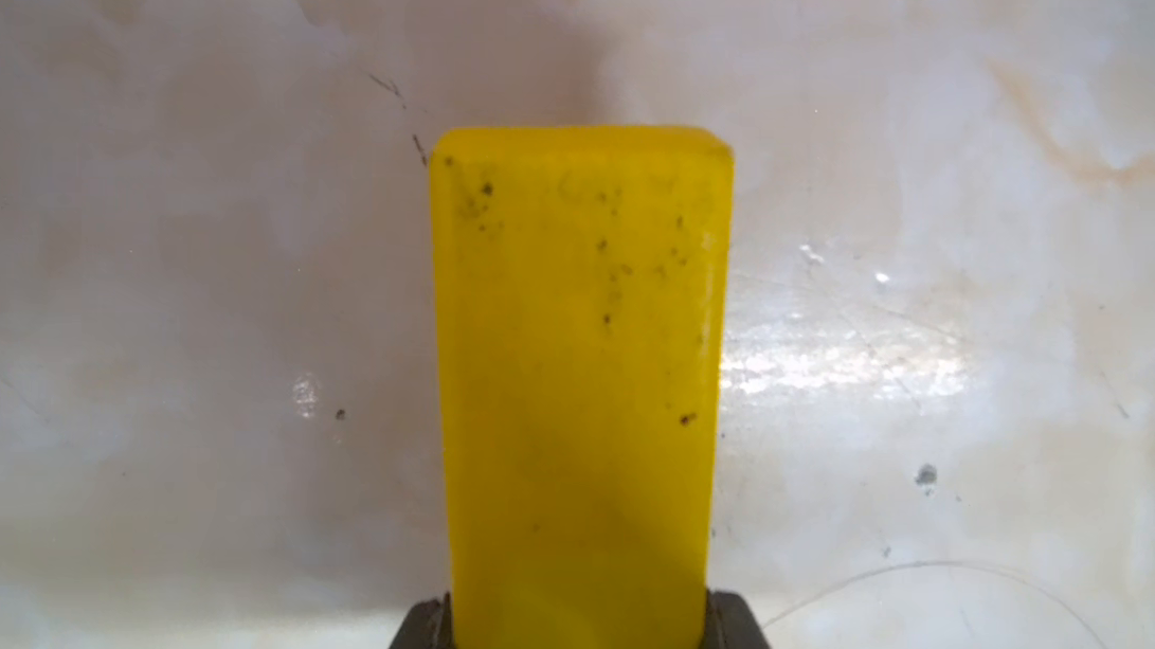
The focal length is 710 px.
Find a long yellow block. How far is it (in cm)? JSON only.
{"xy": [580, 223], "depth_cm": 6.8}
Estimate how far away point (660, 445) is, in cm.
7.5
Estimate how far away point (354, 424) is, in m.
0.105
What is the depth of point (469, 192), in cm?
6.7
